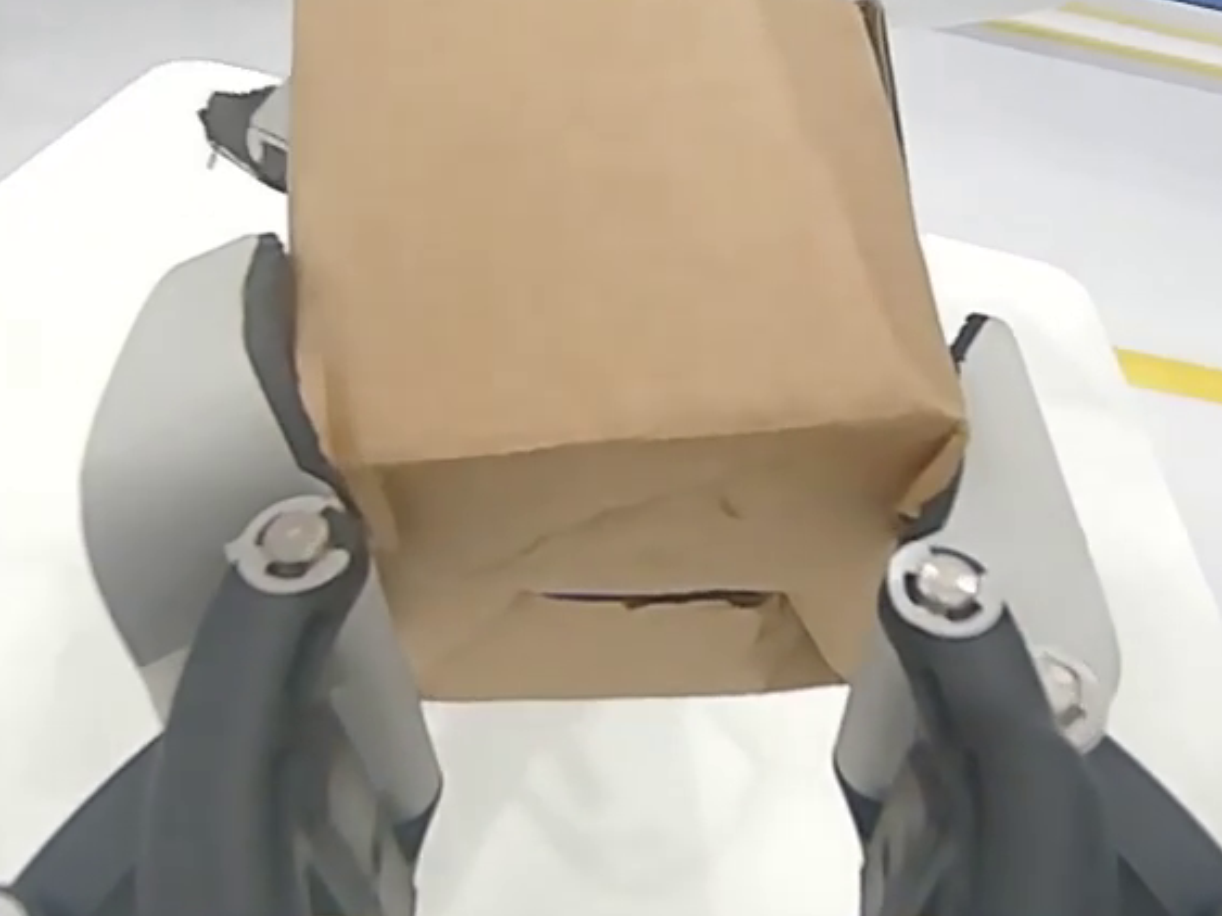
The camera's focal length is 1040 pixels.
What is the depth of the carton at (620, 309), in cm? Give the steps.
Physical span ≈ 6.7 cm
Edges: (299, 329), (932, 291)
Span in pixels = √((932 − 299)² + (329 − 291)²) = 634 px
Distance from the camera = focal length × physical span / span in pixels = 1040 × 6.7 / 634 = 11.0 cm
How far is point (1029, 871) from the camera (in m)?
0.068
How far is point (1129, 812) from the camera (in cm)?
8.1
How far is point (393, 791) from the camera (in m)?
0.092
